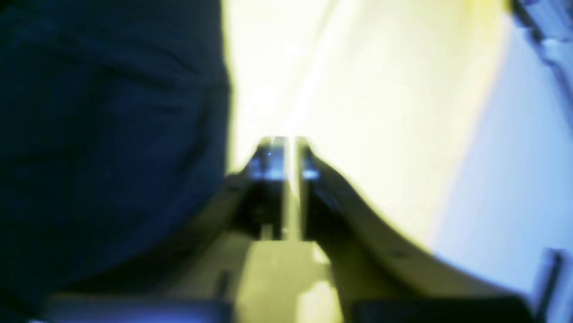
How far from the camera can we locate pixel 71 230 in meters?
0.16

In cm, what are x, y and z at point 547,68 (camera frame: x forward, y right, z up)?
(40.4, 43.8, 15.6)

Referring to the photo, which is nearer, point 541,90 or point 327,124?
point 327,124

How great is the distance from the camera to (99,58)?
6.80 inches

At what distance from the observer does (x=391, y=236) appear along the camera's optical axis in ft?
0.20

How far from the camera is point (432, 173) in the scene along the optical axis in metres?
0.29

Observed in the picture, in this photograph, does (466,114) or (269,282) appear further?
(466,114)

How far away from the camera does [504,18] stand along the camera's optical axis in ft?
1.19

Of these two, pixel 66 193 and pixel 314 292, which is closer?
pixel 66 193

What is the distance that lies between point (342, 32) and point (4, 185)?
0.29 m

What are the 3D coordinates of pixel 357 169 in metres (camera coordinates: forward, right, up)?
(0.247, 0.071, -0.008)

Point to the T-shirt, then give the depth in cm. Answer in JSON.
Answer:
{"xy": [103, 135], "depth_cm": 17.0}

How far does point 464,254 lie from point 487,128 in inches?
6.70

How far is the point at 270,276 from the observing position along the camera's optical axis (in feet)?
0.67

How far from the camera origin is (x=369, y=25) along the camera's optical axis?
26.7 cm

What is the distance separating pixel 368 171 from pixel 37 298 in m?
0.27

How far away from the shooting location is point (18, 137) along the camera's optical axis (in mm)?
152

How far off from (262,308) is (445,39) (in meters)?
0.37
